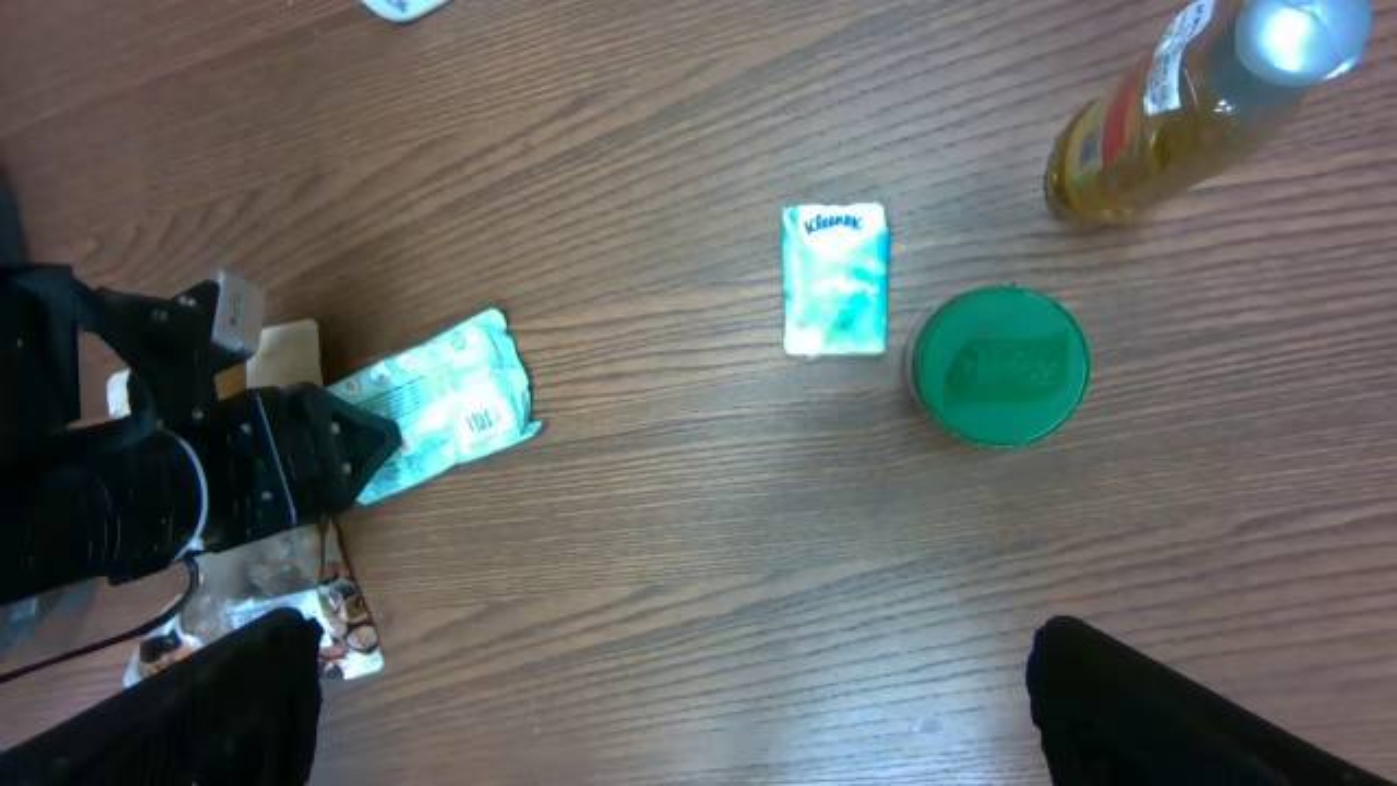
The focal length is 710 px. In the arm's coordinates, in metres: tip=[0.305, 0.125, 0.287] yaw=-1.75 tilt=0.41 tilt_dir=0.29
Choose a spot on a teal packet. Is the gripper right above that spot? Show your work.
Teal packet: at (448, 385)
Going straight down, the gripper lands at: (800, 417)
Offset right in the picture ≈ -0.203 m
Offset up in the picture ≈ 0.015 m
Picture right, in the arm's axes = (cos(yaw), sin(yaw)) = (cos(-1.75), sin(-1.75)) = (-0.178, -0.984)
Picture up, in the arm's axes = (-sin(yaw), cos(yaw)) = (0.984, -0.178)
Move = offset right × picture right + offset up × picture up = -0.203 × (-0.178, -0.984) + 0.015 × (0.984, -0.178) = (0.051, 0.197) m
Goal = tip + move = (0.305, 0.125) + (0.051, 0.197) = (0.356, 0.322) m
Distance to move = √(0.051² + 0.197²) = 0.203 m
Lined up (within 0.02 m)? 0.203 ≥ 0.02, so no
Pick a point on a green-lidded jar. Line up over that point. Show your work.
Green-lidded jar: at (996, 361)
Going straight down, the gripper lands at: (800, 417)
Offset right in the picture ≈ 0.081 m
Offset up in the picture ≈ 0.034 m
Picture right, in the arm's axes = (cos(yaw), sin(yaw)) = (cos(-1.75), sin(-1.75)) = (-0.178, -0.984)
Picture up, in the arm's axes = (-sin(yaw), cos(yaw)) = (0.984, -0.178)
Move = offset right × picture right + offset up × picture up = 0.081 × (-0.178, -0.984) + 0.034 × (0.984, -0.178) = (0.019, -0.086) m
Goal = tip + move = (0.305, 0.125) + (0.019, -0.086) = (0.324, 0.039) m
Distance to move = √(0.019² + (-0.086)²) = 0.088 m
Lined up to begin with (within 0.02 m)? 0.088 ≥ 0.02, so no
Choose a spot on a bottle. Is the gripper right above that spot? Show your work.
Bottle: at (1206, 99)
Going straight down, the gripper lands at: (800, 417)
Offset right in the picture ≈ 0.127 m
Offset up in the picture ≈ 0.116 m
Picture right, in the arm's axes = (cos(yaw), sin(yaw)) = (cos(-1.75), sin(-1.75)) = (-0.178, -0.984)
Picture up, in the arm's axes = (-sin(yaw), cos(yaw)) = (0.984, -0.178)
Move = offset right × picture right + offset up × picture up = 0.127 × (-0.178, -0.984) + 0.116 × (0.984, -0.178) = (0.092, -0.146) m
Goal = tip + move = (0.305, 0.125) + (0.092, -0.146) = (0.397, -0.021) m
Distance to move = √(0.092² + (-0.146)²) = 0.173 m
Lined up (within 0.02 m)? 0.173 ≥ 0.02, so no
